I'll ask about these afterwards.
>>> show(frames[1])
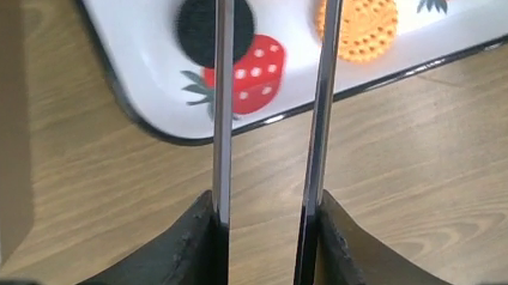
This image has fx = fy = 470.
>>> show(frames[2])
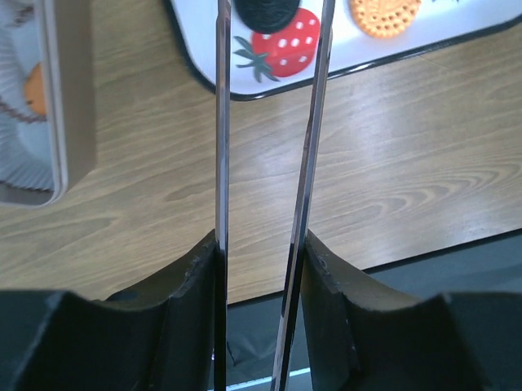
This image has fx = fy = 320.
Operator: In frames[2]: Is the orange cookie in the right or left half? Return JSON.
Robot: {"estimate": "right"}
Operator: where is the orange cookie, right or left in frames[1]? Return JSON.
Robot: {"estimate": "right"}
